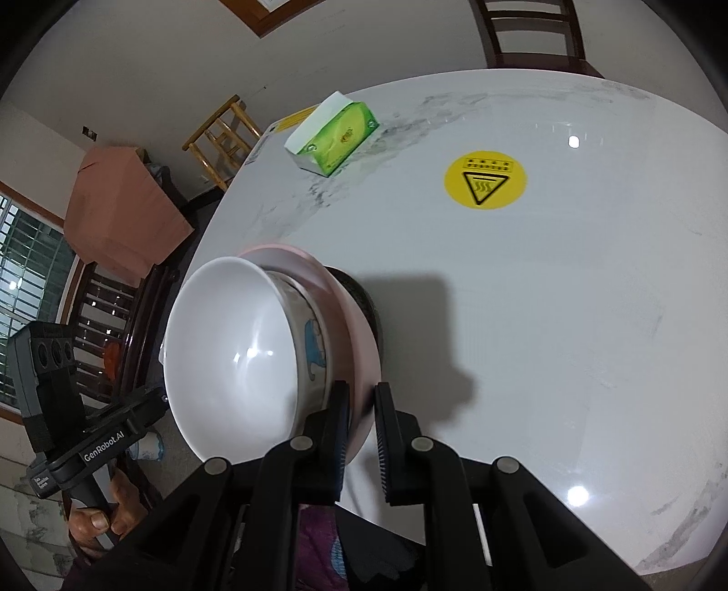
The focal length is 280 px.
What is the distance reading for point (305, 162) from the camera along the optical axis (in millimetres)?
403

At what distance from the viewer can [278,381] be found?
0.548 feet

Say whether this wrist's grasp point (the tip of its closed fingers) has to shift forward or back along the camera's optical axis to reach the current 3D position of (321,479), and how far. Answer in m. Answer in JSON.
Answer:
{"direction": "back", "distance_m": 0.060}

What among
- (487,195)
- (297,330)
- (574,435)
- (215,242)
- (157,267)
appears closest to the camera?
(297,330)

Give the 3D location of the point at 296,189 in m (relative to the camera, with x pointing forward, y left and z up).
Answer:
(0.436, 0.107, 0.212)

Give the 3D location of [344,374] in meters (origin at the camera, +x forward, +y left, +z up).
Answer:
(0.122, 0.007, -0.027)

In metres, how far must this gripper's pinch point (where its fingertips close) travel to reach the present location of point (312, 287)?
0.055

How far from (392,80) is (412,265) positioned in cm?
105.8

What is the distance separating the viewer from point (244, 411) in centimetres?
16.1

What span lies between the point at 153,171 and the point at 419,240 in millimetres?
2356

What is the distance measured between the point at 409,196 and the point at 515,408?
0.844 ft

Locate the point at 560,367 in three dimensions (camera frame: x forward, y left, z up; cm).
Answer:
(18.1, -16.3, -4.3)

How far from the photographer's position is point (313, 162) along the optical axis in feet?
1.254

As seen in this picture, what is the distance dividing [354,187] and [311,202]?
0.252 ft

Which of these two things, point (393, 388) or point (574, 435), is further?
point (393, 388)

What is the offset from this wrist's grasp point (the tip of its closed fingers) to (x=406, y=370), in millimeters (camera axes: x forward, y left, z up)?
(119, -41, -14)

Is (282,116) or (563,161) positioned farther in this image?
(282,116)

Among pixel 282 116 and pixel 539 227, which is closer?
pixel 539 227

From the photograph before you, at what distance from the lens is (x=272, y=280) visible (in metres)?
0.117

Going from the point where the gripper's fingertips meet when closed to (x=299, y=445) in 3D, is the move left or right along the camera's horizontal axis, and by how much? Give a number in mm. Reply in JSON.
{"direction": "left", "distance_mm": 20}

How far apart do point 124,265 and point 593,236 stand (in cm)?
254.1

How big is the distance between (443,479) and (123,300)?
2.966 metres

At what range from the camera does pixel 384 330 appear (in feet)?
0.893

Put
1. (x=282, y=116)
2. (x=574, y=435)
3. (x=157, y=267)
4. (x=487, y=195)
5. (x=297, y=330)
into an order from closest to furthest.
1. (x=297, y=330)
2. (x=574, y=435)
3. (x=487, y=195)
4. (x=282, y=116)
5. (x=157, y=267)

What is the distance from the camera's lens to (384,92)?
17.05 inches

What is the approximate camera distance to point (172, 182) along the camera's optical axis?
1897 millimetres

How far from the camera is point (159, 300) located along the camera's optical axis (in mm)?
1881
